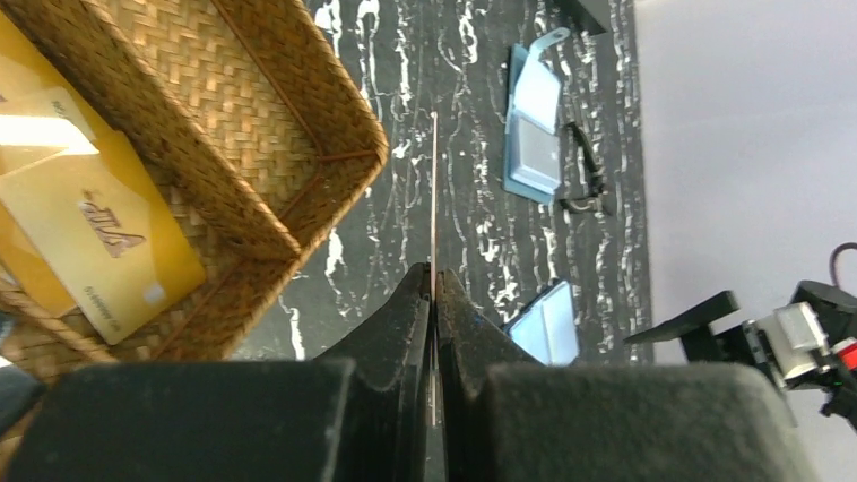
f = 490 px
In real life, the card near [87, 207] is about 8.3 cm long.
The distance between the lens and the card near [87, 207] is 21.2 cm.
